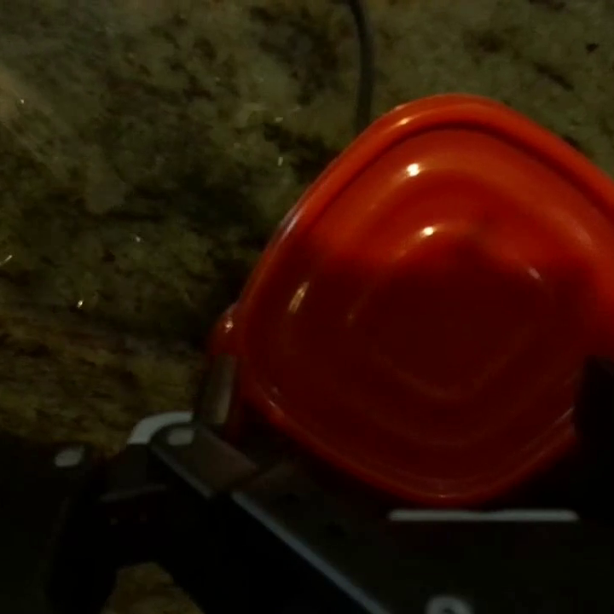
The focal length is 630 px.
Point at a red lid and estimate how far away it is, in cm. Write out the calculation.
Location: (466, 265)
Edges: (333, 464), (575, 150)
Size in pixels = √((575 - 333)² + (464 - 150)²) = 396 px
Actual size ≈ 15.5 cm
Distance from the camera = focal length · actual size / size in pixels = 630 · 15.5 / 396 = 24.7 cm
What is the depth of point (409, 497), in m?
0.28
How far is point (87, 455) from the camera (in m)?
0.11
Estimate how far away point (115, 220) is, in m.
0.25
